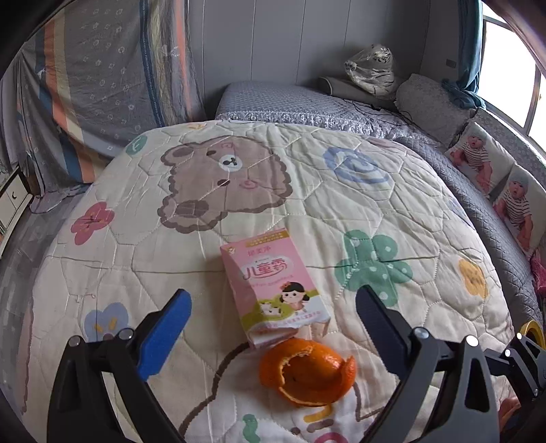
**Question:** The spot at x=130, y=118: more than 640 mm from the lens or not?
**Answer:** yes

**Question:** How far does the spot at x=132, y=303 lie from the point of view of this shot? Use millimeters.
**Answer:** 157

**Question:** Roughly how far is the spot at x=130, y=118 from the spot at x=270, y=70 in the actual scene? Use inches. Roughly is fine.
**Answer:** 46

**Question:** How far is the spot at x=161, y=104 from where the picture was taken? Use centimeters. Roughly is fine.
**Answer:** 99

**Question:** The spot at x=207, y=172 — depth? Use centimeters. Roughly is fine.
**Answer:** 29

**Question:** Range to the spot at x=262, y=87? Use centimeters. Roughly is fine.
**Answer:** 128

